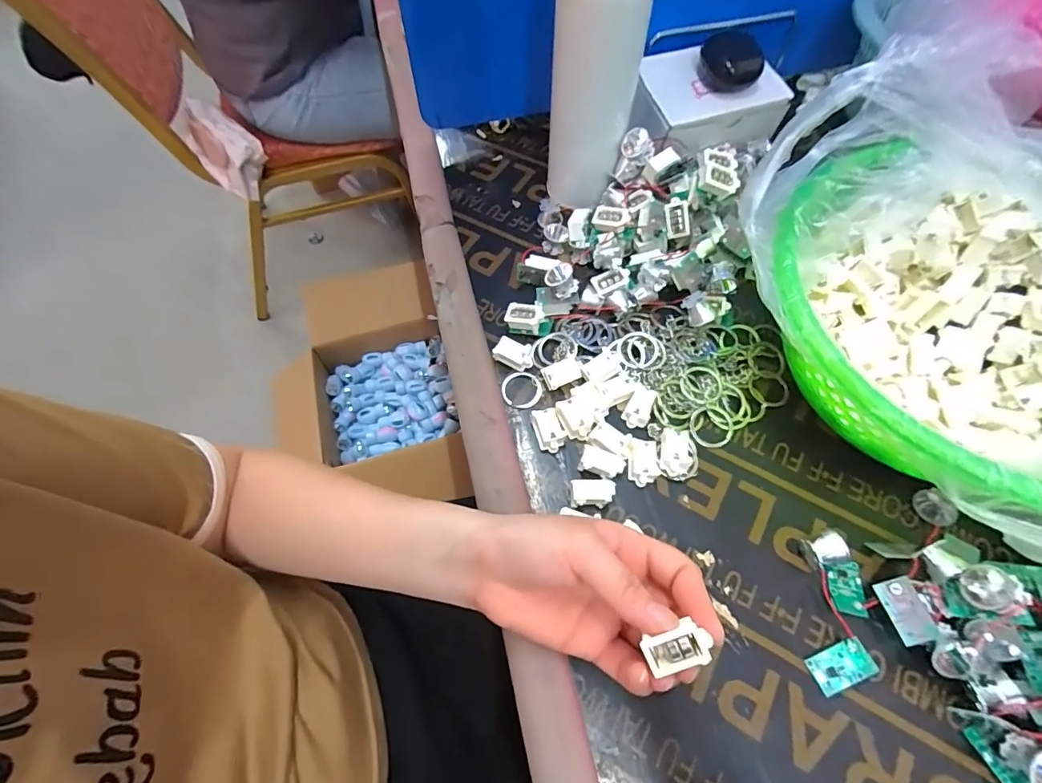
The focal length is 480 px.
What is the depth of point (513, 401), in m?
0.352
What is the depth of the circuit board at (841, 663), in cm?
26.6
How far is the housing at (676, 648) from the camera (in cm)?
21.9
